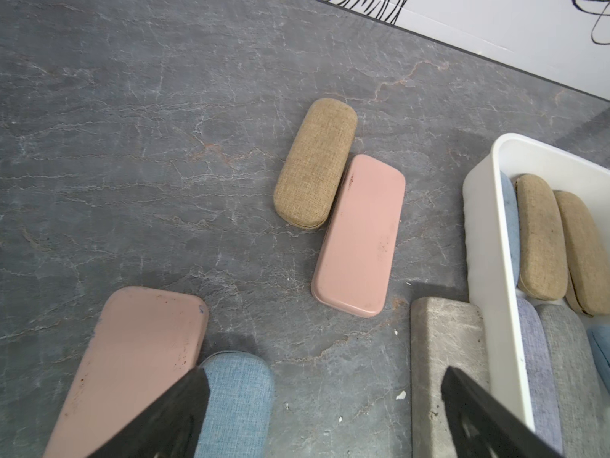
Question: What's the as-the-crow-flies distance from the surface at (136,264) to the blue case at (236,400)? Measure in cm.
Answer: Roughly 13.9 cm

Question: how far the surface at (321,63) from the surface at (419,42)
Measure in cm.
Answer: Roughly 20.7 cm

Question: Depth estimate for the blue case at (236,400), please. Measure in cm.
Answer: Roughly 18.7 cm

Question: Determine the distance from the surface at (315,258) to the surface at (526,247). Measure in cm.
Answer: Roughly 25.7 cm

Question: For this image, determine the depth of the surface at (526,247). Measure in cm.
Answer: Roughly 28.7 cm

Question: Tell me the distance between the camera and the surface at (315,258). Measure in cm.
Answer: Roughly 26.9 cm

